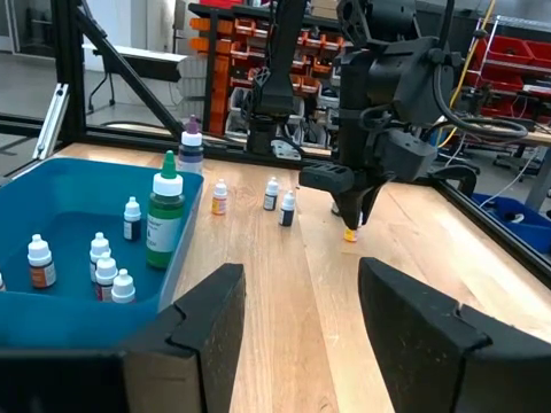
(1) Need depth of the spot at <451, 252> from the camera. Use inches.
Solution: ~19.9 in
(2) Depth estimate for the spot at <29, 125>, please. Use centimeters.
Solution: ~70.7 cm
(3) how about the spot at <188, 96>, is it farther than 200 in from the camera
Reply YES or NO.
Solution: NO
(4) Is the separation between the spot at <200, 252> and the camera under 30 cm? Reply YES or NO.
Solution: NO
